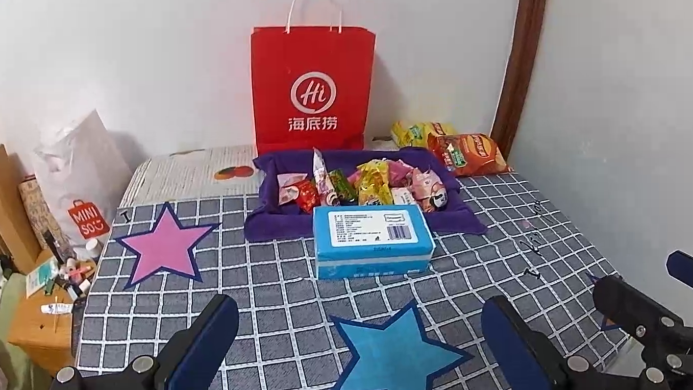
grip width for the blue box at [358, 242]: 10 centimetres
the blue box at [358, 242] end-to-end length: 16 centimetres
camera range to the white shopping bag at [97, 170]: 47 centimetres
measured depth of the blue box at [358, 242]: 40 centimetres
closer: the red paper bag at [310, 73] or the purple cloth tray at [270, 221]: the purple cloth tray
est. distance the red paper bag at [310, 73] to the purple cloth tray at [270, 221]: 28 centimetres
